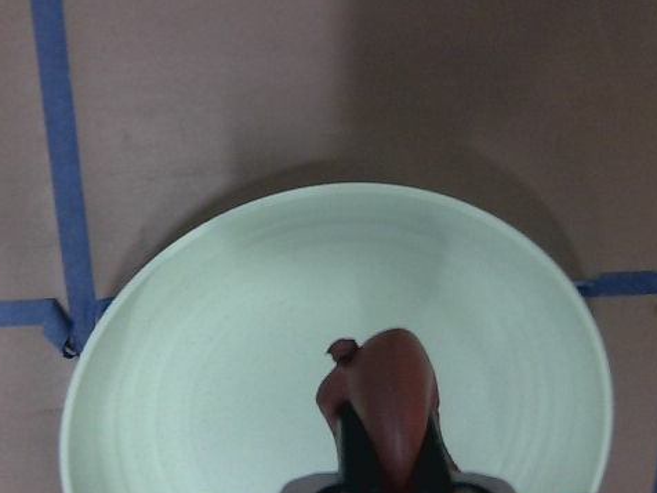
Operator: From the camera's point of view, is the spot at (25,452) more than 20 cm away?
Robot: yes
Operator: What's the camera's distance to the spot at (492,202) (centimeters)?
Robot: 24.1 cm
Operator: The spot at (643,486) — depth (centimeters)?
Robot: 28.5 cm
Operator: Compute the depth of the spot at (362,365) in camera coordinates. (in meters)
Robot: 0.153 m
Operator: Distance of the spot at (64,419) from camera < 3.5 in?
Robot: no
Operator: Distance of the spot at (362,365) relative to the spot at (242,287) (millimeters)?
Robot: 91 mm
